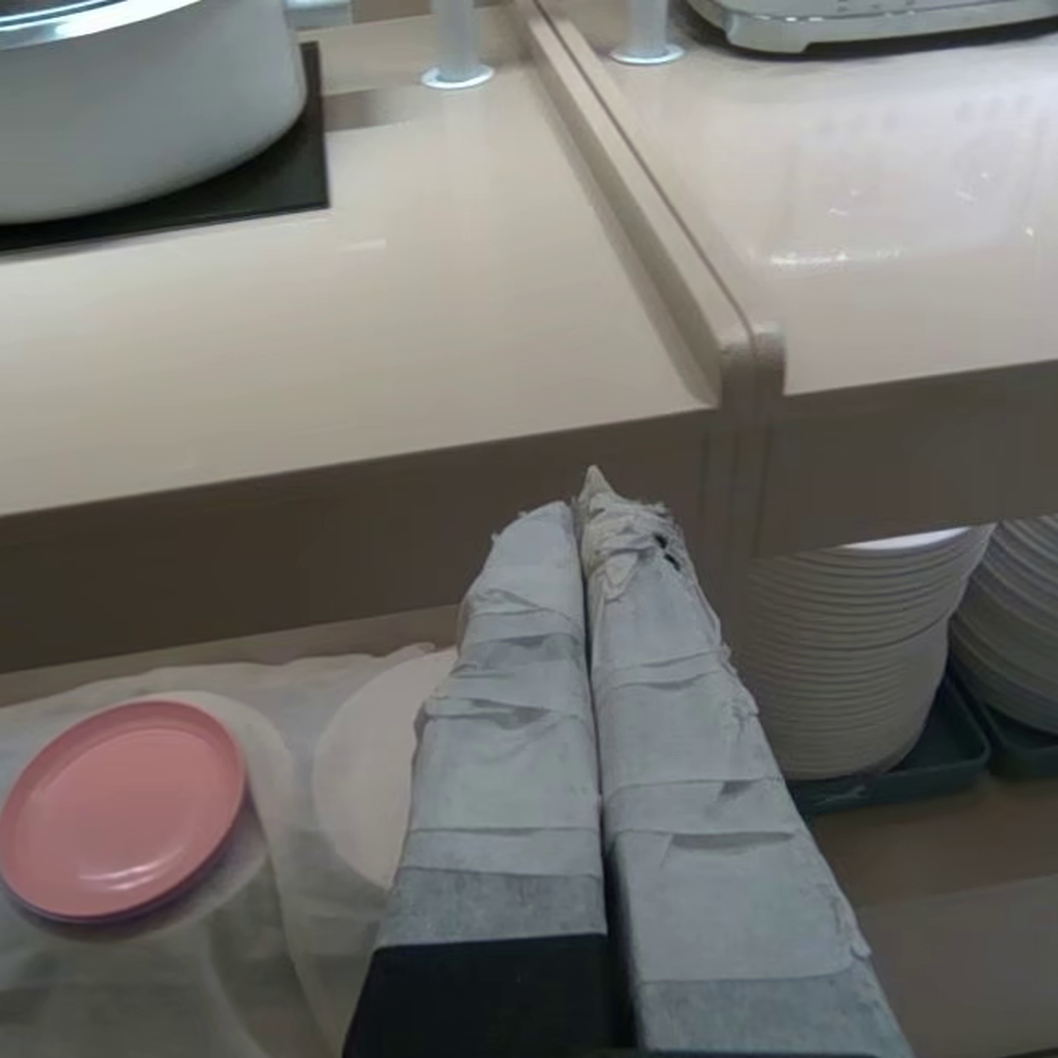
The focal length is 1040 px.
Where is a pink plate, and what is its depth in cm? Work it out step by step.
Location: (126, 797)
Endpoints: (0, 872), (240, 752)
Size in the image = sqrt((240 - 0)**2 + (872 - 752)**2) = 268 px
True size ~ 19.5 cm
Depth = focal length * true size / size in the image = 1040 * 19.5 / 268 = 75.7 cm
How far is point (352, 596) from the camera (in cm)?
49.2
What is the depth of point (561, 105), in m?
0.71
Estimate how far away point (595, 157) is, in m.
0.62
